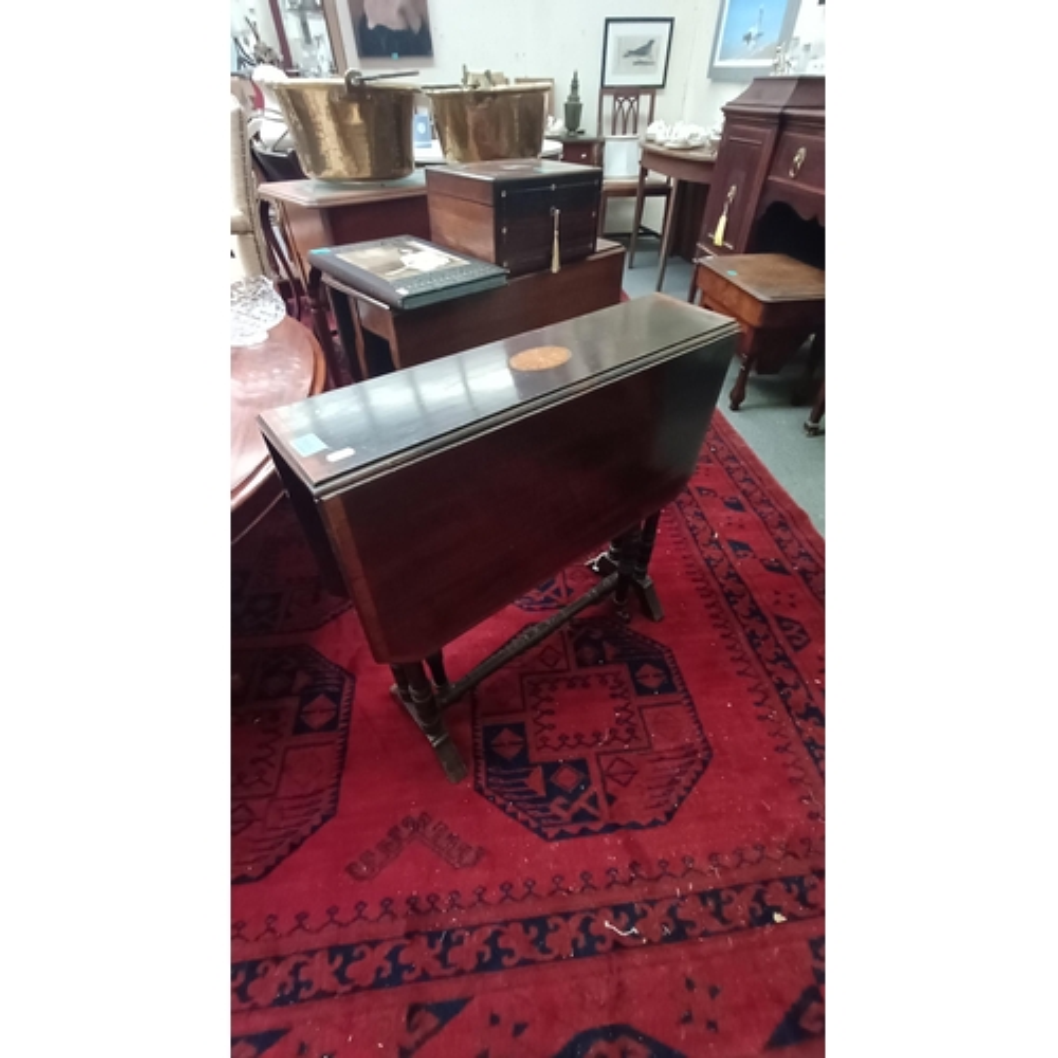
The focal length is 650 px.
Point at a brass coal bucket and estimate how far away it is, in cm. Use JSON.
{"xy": [350, 125], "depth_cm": 144.8}
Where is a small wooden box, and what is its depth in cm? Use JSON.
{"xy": [515, 210], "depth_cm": 133.7}
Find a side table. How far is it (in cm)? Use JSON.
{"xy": [470, 314], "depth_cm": 137.6}
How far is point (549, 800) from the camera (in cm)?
110.8
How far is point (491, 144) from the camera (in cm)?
152.0
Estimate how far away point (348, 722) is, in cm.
120.9
